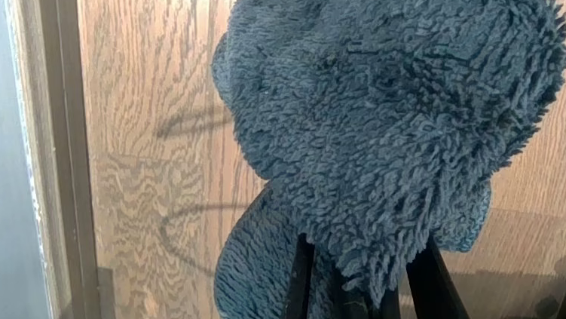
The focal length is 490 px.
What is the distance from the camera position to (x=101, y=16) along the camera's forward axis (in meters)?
0.47

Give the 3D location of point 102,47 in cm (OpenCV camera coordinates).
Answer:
(-16.9, -10.4, 48.6)

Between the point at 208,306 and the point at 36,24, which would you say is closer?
the point at 36,24

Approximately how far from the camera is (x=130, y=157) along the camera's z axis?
0.53m

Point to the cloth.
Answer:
[390,94]

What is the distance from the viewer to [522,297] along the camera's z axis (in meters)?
0.56

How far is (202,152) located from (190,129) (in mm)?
27

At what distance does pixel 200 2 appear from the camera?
0.46m

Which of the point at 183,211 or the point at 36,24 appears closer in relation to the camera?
the point at 36,24

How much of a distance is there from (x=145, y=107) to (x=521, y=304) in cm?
48.3

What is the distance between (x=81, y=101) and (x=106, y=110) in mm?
25

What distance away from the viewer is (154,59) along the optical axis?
0.49 metres

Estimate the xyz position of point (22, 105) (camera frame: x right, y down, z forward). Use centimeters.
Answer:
(-21.6, -4.4, 43.0)

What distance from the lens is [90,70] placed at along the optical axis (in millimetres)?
496

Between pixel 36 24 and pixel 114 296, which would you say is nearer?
pixel 36 24

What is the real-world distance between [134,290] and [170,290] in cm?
4.4

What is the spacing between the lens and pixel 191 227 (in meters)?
0.55

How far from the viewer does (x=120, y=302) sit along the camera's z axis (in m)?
0.60
